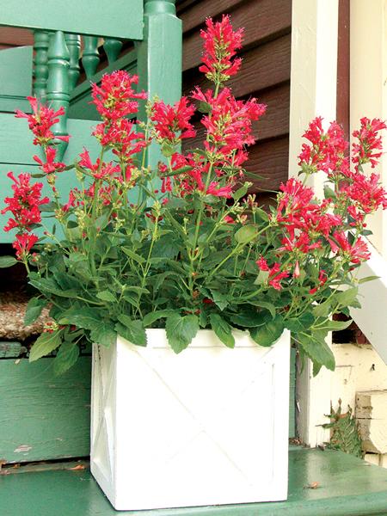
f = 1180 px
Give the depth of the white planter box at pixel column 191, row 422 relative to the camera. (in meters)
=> 1.984 meters
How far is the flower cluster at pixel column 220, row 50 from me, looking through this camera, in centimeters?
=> 185.3 centimeters
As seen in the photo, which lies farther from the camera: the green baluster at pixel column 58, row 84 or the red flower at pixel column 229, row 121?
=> The green baluster
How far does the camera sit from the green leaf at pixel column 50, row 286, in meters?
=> 1.989 meters
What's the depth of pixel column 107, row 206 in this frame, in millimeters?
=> 1938 millimeters
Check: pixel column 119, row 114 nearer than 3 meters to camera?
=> Yes
